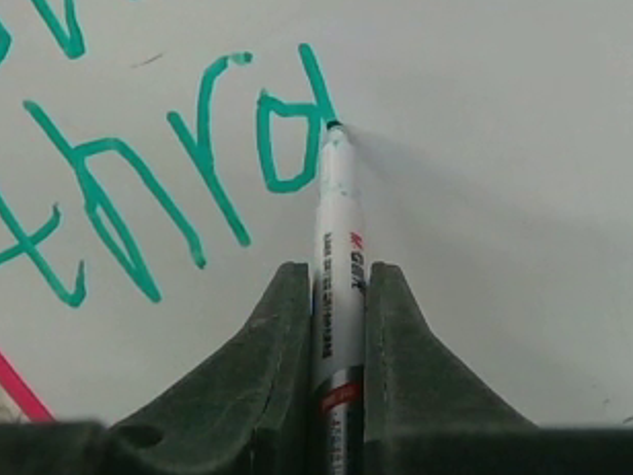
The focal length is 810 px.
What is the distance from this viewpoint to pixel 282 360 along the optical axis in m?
0.101

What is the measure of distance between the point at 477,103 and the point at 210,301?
0.086 meters

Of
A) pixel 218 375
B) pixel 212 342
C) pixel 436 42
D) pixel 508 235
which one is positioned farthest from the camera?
pixel 212 342

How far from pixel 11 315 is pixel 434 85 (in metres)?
0.128

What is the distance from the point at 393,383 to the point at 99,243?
5.23 inches

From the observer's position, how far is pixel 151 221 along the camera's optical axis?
8.06 inches

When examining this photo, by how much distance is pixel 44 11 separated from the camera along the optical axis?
0.597ft

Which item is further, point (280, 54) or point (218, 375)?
point (280, 54)

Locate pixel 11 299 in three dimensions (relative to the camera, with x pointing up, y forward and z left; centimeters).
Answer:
(-1.6, 22.0, 8.0)

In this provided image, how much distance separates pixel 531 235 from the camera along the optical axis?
0.645 ft

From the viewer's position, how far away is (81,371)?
229 millimetres

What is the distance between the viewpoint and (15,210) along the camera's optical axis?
0.207 meters

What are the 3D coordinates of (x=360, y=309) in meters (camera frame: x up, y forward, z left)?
(-0.011, 0.130, -0.007)

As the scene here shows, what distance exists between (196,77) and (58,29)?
0.032 m

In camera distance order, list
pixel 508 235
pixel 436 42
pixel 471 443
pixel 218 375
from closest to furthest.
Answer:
pixel 471 443
pixel 218 375
pixel 436 42
pixel 508 235

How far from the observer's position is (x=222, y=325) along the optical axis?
217 millimetres

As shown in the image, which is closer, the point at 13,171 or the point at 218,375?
the point at 218,375

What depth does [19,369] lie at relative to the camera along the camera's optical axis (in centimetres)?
23.0

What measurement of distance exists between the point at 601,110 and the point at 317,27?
0.222 feet

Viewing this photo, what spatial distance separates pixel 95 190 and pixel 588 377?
0.448ft

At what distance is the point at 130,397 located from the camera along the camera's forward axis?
0.231 metres

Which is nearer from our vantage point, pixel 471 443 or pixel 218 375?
pixel 471 443

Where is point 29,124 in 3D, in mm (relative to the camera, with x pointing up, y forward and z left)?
(27, 195, 68)
